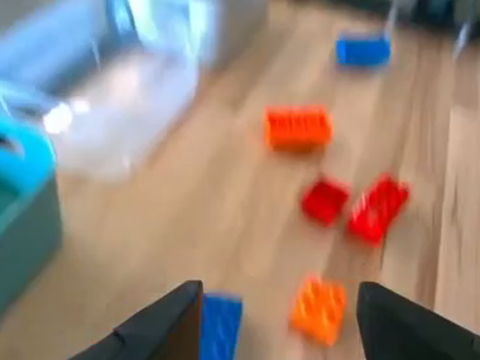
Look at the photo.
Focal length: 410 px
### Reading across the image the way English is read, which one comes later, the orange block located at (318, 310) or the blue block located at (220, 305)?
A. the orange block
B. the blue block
A

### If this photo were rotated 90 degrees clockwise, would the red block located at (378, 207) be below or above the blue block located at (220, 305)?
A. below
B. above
A

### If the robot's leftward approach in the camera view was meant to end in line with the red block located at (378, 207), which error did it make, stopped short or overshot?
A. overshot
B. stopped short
A

